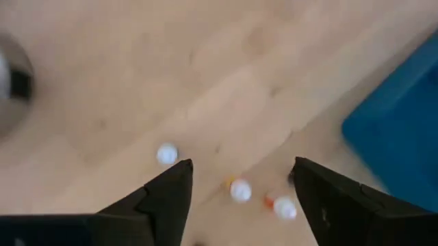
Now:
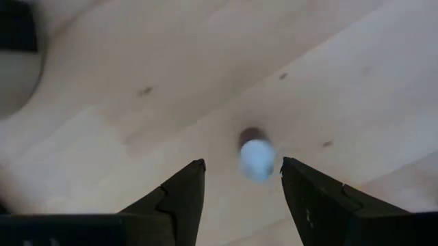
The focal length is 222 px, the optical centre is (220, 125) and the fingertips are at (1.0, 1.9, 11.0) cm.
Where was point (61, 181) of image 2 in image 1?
[18, 202]
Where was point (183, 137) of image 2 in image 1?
[123, 153]
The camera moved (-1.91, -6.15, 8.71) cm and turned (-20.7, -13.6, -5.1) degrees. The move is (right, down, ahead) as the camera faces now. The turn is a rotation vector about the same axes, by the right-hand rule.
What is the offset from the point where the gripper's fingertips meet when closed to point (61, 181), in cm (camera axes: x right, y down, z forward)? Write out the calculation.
Same point in image 1: (18, 202)
Lens distortion: small
Corrected for the turn = (18, 202) rotated by (20.7, 13.6, 5.1) degrees = (102, 101)
Parallax in y = 101 − 181 = -80 px
Pixels from centre = 101 − 125 = -24 px
Depth = (focal length × move down − pixels from centre × move ahead) ÷ parallax = (222 × (-6.15) − (-24) × 8.71) ÷ (-80) = (-1365.3 − (-209.04)) ÷ (-80) = -1156.26 ÷ (-80) = 14.5 cm
Right of the camera = (x − centre x) × depth ÷ focal length = (61 − 220) × 14.5 ÷ 222 = -10.4 cm
Down from the camera = (y − centre y) × depth ÷ focal length = (181 − 125) × 14.5 ÷ 222 = 3.7 cm
Offset = (right, down, depth) − fingertips = (-10.4, 3.7, 14.5) − (1.0, 1.9, 11.0) = (-11.4, 1.8, 3.5) cm
Is that point where the fingertips would close? no
